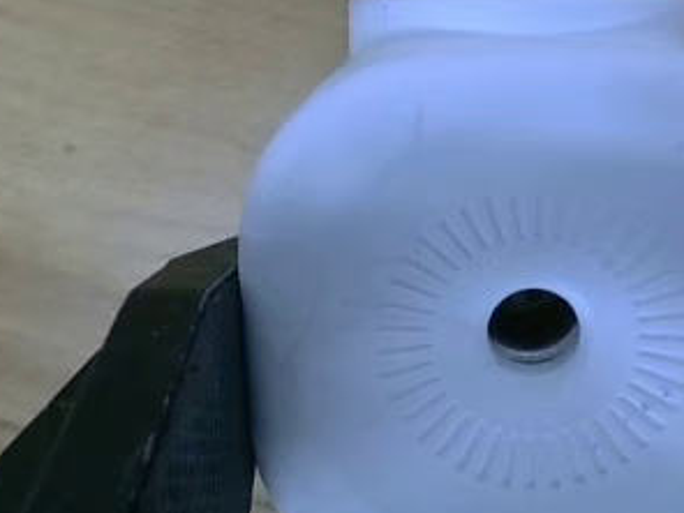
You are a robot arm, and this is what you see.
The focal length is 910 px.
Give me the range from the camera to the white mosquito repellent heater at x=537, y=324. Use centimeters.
The white mosquito repellent heater at x=537, y=324 is at a depth of 8.7 centimetres.
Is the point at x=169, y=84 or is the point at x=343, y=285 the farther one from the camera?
Of the pair the point at x=169, y=84 and the point at x=343, y=285, the one farther out is the point at x=169, y=84.
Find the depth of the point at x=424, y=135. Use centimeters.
In this image, the depth of the point at x=424, y=135 is roughly 7.9 centimetres.
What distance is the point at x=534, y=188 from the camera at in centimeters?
The distance from the camera to the point at x=534, y=188 is 7.9 centimetres.
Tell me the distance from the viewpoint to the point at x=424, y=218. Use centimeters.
The camera sees the point at x=424, y=218 at a depth of 8.1 centimetres.
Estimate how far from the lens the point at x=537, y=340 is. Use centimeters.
The z-distance from the camera to the point at x=537, y=340 is 8.7 centimetres.
